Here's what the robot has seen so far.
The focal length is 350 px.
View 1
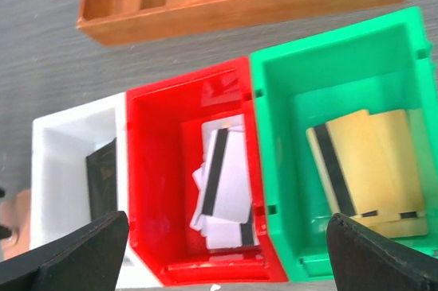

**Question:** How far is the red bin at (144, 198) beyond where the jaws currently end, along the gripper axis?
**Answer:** 0.097 m

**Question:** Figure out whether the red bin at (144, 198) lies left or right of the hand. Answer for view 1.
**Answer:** left

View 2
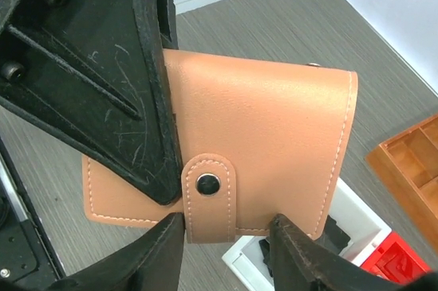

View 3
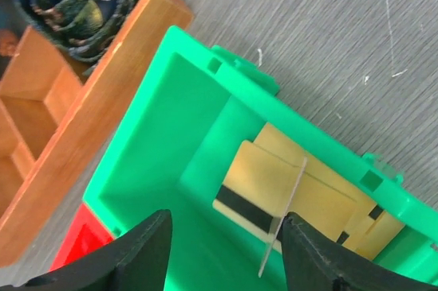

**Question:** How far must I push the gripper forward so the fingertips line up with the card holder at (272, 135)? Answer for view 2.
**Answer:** 0.011 m

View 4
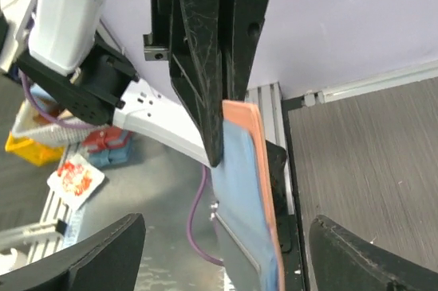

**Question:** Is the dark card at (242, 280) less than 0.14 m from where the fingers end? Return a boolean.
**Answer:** true

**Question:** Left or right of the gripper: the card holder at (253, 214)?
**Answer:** right

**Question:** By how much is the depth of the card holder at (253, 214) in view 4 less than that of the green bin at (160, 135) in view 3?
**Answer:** 0.032 m

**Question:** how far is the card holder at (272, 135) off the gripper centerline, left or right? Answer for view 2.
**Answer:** right 0.018 m

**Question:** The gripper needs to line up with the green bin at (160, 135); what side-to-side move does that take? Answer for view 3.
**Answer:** left 0.040 m

